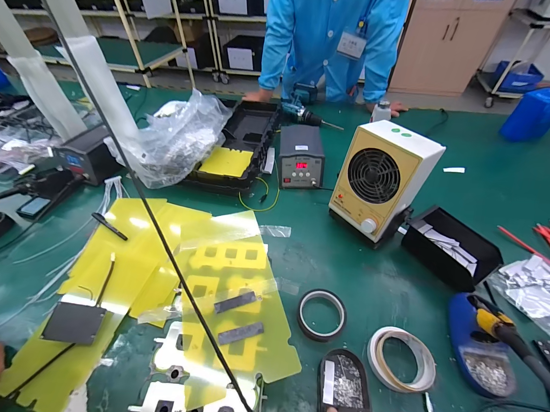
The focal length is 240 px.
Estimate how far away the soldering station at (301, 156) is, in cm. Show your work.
Edges: (301, 124), (301, 188)
True size ≈ 19.7 cm
Size in the image = 188 − 124 = 64 px
Distance = focal length × true size ÷ size in the image = 240 × 19.7 ÷ 64 = 73.9 cm
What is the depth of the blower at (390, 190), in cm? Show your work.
Edges: (408, 128), (352, 227)
True size ≈ 25.0 cm
Size in the image = √((408 − 352)² + (227 − 128)²) = 114 px
Distance = focal length × true size ÷ size in the image = 240 × 25.0 ÷ 114 = 52.6 cm
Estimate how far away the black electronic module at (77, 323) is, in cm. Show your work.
Edges: (48, 320), (99, 327)
True size ≈ 9.3 cm
Size in the image = √((99 − 48)² + (327 − 320)²) = 51 px
Distance = focal length × true size ÷ size in the image = 240 × 9.3 ÷ 51 = 43.8 cm
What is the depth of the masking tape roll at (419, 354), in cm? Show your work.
Edges: (367, 359), (433, 359)
True size ≈ 11.1 cm
Size in the image = 433 − 367 = 66 px
Distance = focal length × true size ÷ size in the image = 240 × 11.1 ÷ 66 = 40.4 cm
